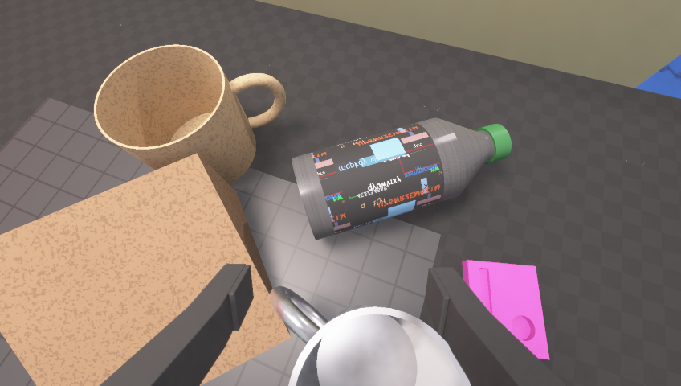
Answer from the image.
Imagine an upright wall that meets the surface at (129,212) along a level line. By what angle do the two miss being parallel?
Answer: about 62 deg
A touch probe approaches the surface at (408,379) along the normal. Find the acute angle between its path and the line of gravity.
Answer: about 0 deg
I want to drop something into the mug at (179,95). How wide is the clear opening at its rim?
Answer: about 0.088 m
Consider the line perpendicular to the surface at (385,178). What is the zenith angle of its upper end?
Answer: about 25 deg
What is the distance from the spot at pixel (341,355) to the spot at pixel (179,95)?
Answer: about 0.260 m
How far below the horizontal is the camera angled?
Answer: about 69 deg
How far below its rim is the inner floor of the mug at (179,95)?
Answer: about 0.076 m
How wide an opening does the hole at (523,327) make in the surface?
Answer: about 0.016 m
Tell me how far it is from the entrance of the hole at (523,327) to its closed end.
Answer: about 0.006 m
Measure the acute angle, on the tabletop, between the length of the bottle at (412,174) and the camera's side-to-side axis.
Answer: about 17 deg
